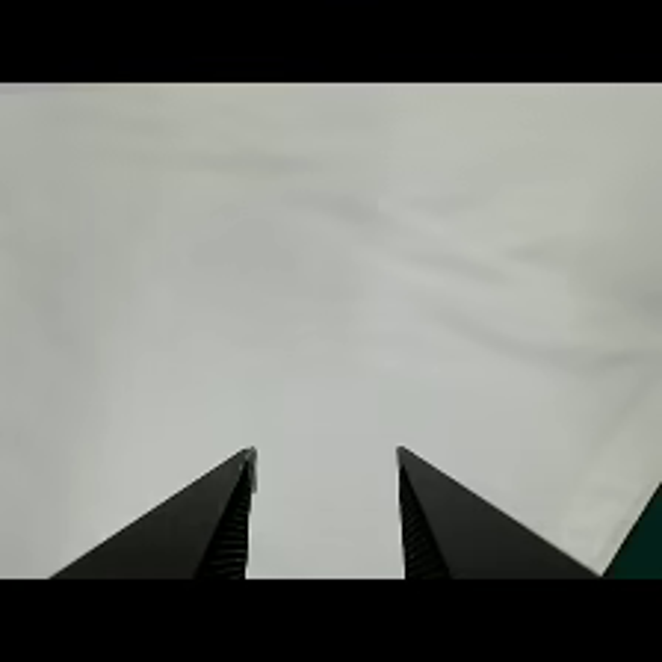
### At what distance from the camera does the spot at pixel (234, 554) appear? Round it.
About 0.14 meters.

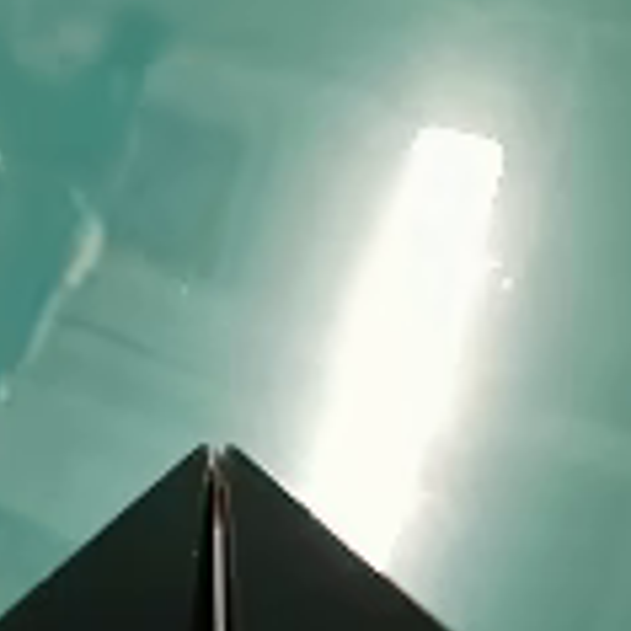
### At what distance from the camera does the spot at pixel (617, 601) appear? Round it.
About 0.35 meters.

